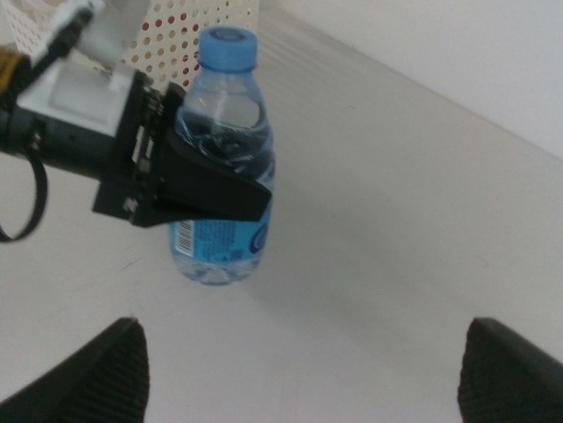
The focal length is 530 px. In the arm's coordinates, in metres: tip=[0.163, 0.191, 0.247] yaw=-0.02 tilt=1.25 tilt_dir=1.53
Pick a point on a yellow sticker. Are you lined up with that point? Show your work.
Yellow sticker: pixel (0, 60)
Where the gripper would land if it went straight down: below the image
Gap right in the image ≈ -0.141 m
Gap up in the image ≈ 0.171 m
Image right, in the arm's axes = (cos(yaw), sin(yaw)) = (cos(-0.02), sin(-0.02)) = (1.000, -0.020)
Image up, in the arm's axes = (-sin(yaw), cos(yaw)) = (0.020, 1.000)
Move = gap right × image right + gap up × image up = -0.141 × (1.000, -0.020) + 0.171 × (0.020, 1.000) = (-0.138, 0.174) m
Target = tip + move = (0.163, 0.191) + (-0.138, 0.174) = (0.025, 0.365) m
Length of the move = √((-0.138)² + 0.174²) = 0.222 m
Lined up (within 0.02 m)? 0.222 ≥ 0.02, so no
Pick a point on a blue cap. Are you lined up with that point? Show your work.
Blue cap: pixel (226, 41)
Where the gripper would land if it went straight down: below the image
Gap right in the image ≈ -0.036 m
Gap up in the image ≈ 0.198 m
Image right, in the arm's axes = (cos(yaw), sin(yaw)) = (cos(-0.02), sin(-0.02)) = (1.000, -0.020)
Image up, in the arm's axes = (-sin(yaw), cos(yaw)) = (0.020, 1.000)
Move = gap right × image right + gap up × image up = -0.036 × (1.000, -0.020) + 0.198 × (0.020, 1.000) = (-0.032, 0.199) m
Target = tip + move = (0.163, 0.191) + (-0.032, 0.199) = (0.131, 0.390) m
Length of the move = √((-0.032)² + 0.199²) = 0.202 m
Lined up (within 0.02 m)? 0.202 ≥ 0.02, so no
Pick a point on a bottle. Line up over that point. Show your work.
Bottle: pixel (222, 116)
Where the gripper would land if it went straight down: below the image
Gap right in the image ≈ -0.037 m
Gap up in the image ≈ 0.180 m
Image right, in the arm's axes = (cos(yaw), sin(yaw)) = (cos(-0.02), sin(-0.02)) = (1.000, -0.020)
Image up, in the arm's axes = (-sin(yaw), cos(yaw)) = (0.020, 1.000)
Move = gap right × image right + gap up × image up = -0.037 × (1.000, -0.020) + 0.180 × (0.020, 1.000) = (-0.033, 0.181) m
Target = tip + move = (0.163, 0.191) + (-0.033, 0.181) = (0.130, 0.372) m
Length of the move = √((-0.033)² + 0.181²) = 0.184 m
Already lined up (within 0.02 m)? 0.184 ≥ 0.02, so no
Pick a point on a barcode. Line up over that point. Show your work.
Barcode: pixel (188, 236)
Where the gripper would land if it went straight down: below the image
Gap right in the image ≈ -0.058 m
Gap up in the image ≈ 0.176 m
Image right, in the arm's axes = (cos(yaw), sin(yaw)) = (cos(-0.02), sin(-0.02)) = (1.000, -0.020)
Image up, in the arm's axes = (-sin(yaw), cos(yaw)) = (0.020, 1.000)
Move = gap right × image right + gap up × image up = -0.058 × (1.000, -0.020) + 0.176 × (0.020, 1.000) = (-0.054, 0.177) m
Target = tip + move = (0.163, 0.191) + (-0.054, 0.177) = (0.109, 0.368) m
Length of the move = √((-0.054)² + 0.177²) = 0.185 m
Already lined up (within 0.02 m)? 0.185 ≥ 0.02, so no
